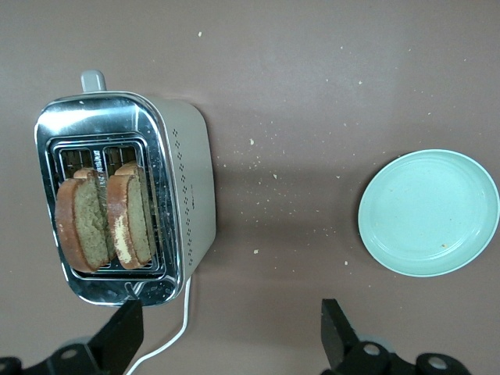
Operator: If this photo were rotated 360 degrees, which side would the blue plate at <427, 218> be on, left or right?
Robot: right
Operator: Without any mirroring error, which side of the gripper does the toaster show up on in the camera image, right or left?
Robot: left
